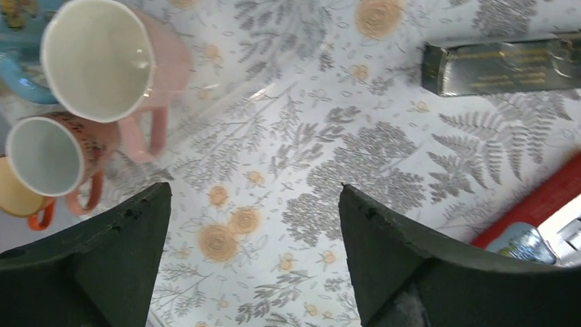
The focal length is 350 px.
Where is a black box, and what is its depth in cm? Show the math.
Pixel: (546, 62)
Endpoints: (509, 39), (513, 91)
Apparent span = √((513 - 509)² + (91 - 39)²) = 52 px
Physical span ≈ 4.0 cm
Depth = focal length · physical span / apparent span = 350 · 4.0 / 52 = 26.9 cm
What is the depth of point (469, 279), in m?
0.06
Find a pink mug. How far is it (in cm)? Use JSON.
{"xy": [115, 58], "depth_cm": 33.0}
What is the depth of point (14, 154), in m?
0.29
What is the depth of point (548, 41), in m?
0.26
